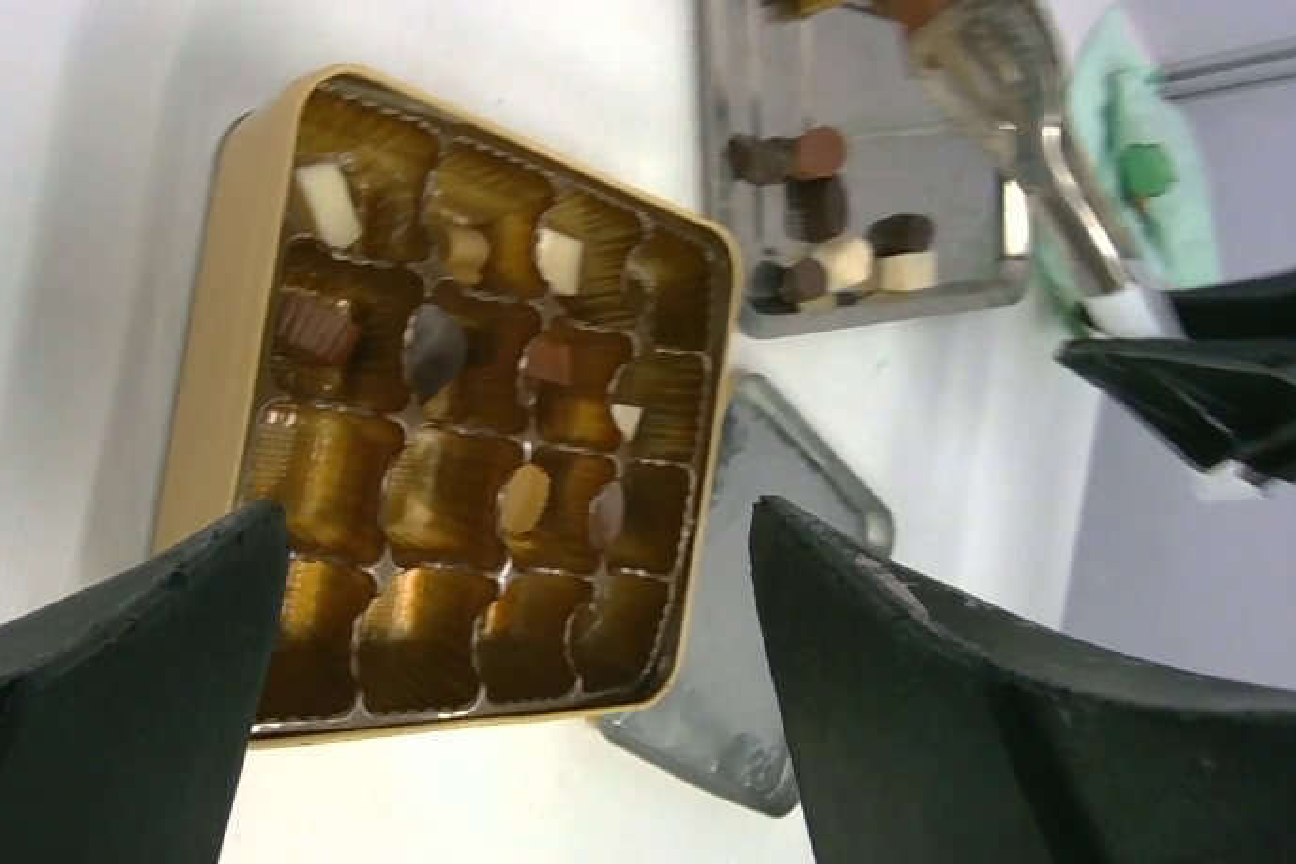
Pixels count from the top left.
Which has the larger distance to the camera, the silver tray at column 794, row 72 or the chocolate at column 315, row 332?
the silver tray

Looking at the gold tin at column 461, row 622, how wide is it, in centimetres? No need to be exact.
about 19 centimetres

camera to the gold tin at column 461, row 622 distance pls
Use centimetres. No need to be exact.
about 27 centimetres

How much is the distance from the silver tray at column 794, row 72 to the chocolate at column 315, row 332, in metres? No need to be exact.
about 0.30 metres

